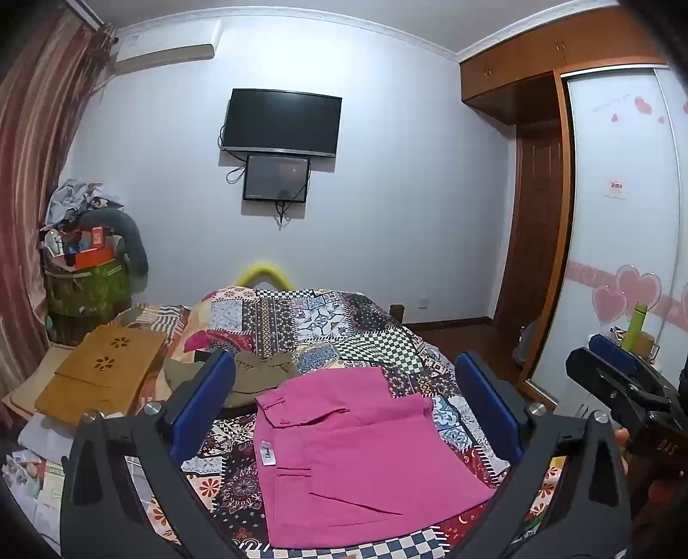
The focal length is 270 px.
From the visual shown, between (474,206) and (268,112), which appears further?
(474,206)

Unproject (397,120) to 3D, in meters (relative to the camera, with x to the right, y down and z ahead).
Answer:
(0.379, -1.141, 1.669)

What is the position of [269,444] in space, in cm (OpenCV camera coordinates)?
(-11.5, 25.3, 32.8)

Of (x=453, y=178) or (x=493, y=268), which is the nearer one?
(x=453, y=178)

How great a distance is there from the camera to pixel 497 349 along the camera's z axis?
189.1 cm

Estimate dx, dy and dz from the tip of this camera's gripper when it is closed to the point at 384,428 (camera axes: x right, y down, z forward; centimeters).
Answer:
(6.6, 22.6, 26.7)

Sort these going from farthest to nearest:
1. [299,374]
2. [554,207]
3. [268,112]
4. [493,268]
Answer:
1. [493,268]
2. [554,207]
3. [268,112]
4. [299,374]

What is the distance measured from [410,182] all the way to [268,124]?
107.3 centimetres

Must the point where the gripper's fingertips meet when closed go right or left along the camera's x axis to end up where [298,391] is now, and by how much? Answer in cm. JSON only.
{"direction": "left", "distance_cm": 9.7}

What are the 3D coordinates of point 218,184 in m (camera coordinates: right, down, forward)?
(-0.806, -0.588, 1.472)

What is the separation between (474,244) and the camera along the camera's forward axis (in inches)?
84.42

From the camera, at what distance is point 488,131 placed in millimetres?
1903

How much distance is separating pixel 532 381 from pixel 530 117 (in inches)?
83.58

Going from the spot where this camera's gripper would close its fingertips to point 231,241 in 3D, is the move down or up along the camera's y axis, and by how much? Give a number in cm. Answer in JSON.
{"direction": "up", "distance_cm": 26.6}

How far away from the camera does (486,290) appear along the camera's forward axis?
2337 millimetres

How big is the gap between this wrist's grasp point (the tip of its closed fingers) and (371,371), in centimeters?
53.7

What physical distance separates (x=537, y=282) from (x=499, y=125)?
1.510 metres

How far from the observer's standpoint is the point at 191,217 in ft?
4.824

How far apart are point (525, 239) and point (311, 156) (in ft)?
6.292

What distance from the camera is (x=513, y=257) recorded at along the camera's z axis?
2108 millimetres

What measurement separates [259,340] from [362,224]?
120.9cm

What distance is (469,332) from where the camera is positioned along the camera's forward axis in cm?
220.4

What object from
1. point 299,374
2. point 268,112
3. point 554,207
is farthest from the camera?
point 554,207

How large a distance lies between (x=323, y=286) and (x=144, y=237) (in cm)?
132.6

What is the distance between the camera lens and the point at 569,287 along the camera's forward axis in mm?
1058

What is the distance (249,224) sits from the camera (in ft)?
5.236
